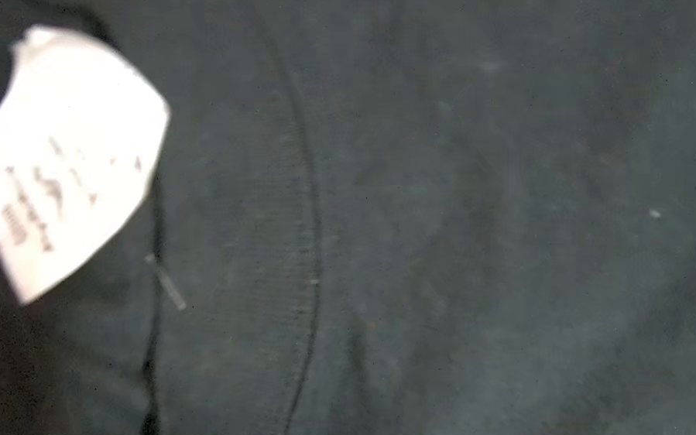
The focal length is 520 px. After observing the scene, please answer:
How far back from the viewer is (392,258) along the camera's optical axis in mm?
99

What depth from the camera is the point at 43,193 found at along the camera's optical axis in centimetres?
8.6

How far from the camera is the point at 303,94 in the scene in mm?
101

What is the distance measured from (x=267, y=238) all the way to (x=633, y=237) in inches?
2.91

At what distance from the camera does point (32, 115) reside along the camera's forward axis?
8.8 centimetres

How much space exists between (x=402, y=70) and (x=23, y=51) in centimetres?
6.9

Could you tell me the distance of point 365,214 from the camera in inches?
3.90

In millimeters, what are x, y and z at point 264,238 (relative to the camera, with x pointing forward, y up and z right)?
(94, -4, -15)

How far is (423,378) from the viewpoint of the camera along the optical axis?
0.096 meters

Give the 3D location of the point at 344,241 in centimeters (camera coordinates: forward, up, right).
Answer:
(9.7, -0.5, -0.1)

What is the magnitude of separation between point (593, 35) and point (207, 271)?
0.091 metres

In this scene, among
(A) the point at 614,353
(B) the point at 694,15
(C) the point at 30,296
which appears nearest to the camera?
(C) the point at 30,296

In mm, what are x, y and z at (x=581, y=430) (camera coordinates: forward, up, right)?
(103, -39, 45)

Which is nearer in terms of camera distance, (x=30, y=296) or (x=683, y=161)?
(x=30, y=296)

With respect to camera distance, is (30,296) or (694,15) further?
(694,15)

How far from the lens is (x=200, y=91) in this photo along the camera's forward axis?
0.097 meters

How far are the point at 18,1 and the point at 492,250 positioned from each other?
0.097 metres

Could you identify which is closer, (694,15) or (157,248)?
(157,248)

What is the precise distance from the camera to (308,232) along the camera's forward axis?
9.5 centimetres

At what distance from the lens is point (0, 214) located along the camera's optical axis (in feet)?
0.279

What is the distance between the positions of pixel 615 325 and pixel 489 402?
0.030 m

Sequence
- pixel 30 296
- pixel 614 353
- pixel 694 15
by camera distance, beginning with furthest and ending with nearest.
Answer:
pixel 694 15 > pixel 614 353 > pixel 30 296
